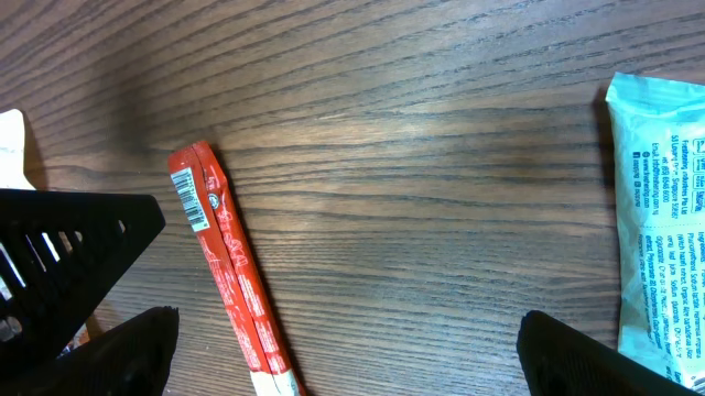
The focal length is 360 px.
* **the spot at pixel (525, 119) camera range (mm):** 131
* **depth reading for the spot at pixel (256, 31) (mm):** 160
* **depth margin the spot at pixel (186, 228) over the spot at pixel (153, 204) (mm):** 48
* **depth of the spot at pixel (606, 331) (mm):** 136
